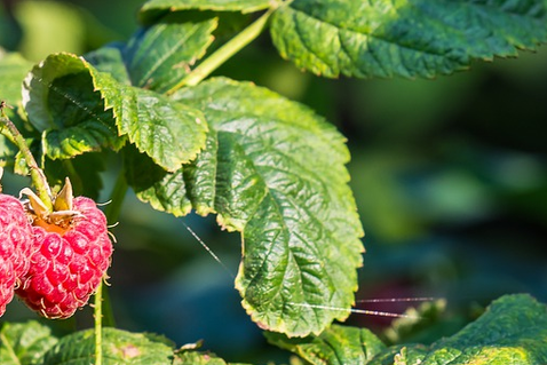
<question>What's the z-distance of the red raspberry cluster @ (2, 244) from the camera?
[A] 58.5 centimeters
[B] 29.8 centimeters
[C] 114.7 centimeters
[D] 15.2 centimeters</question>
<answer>[B]</answer>
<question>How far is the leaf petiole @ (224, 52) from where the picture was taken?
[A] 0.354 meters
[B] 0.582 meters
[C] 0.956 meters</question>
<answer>[A]</answer>
